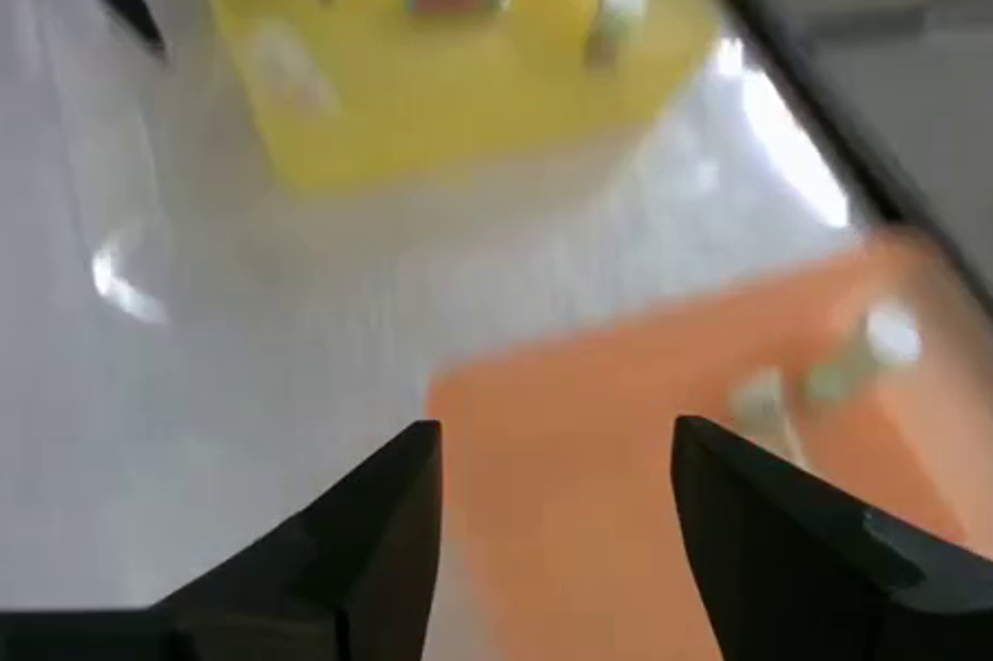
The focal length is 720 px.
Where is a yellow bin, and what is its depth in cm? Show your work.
Location: (348, 47)
Opposite edges: (237, 66), (697, 66)
Apparent size = 697 - 237 = 460 px
Real size ≈ 24.2 cm
Depth = focal length · real size / apparent size = 720 · 24.2 / 460 = 37.9 cm
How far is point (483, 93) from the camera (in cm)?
35.3
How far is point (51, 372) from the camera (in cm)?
30.3
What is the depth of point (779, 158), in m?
0.45
